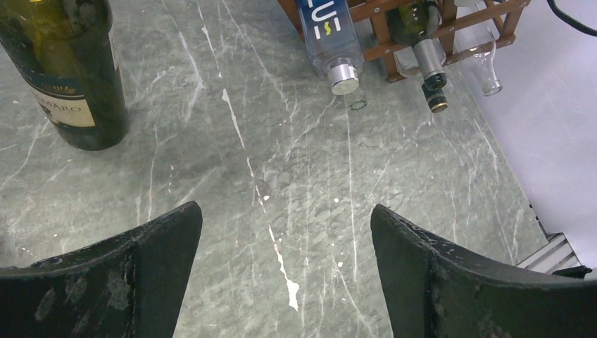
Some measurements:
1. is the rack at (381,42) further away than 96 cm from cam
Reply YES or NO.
NO
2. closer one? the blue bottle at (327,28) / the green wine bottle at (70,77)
the green wine bottle
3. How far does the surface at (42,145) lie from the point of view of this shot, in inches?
around 13.2 in
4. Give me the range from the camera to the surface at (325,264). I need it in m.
around 0.424 m
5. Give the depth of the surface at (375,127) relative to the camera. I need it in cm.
around 55.8 cm
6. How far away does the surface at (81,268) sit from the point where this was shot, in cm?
around 6.6 cm
